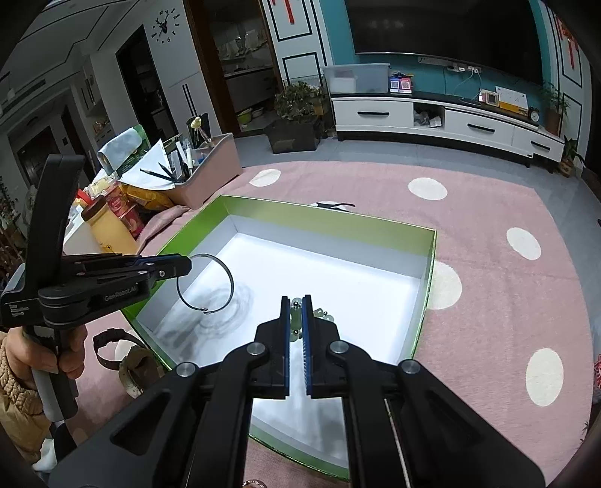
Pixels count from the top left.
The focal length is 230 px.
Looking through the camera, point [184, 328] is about 24.3 cm away.
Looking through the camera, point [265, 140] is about 211.1 cm away.
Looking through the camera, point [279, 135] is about 164.9 cm away.
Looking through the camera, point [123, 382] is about 15.9 cm away.
